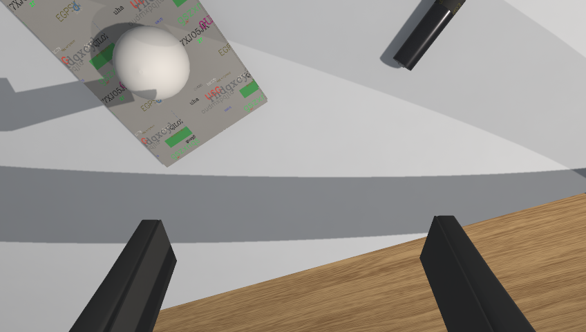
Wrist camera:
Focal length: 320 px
The book is located 9.9 in from the end effector's fingertips.
Counting only the direction the gripper points, the battery is ahead of the jaw tips by 8.7 in.
Measured against the claw, the battery lies right.
The depth of pixel column 506, row 173 is 15.1 in.
The along-axis distance from the fingertips to the ball works out to 6.2 in.
To bring the tool in line with pixel column 506, row 173, nudge it right.
The axial distance from the jaws to pixel column 188, row 82 is 8.2 in.
In the left-right direction, the ball is displaced from the claw by 4.1 in to the left.
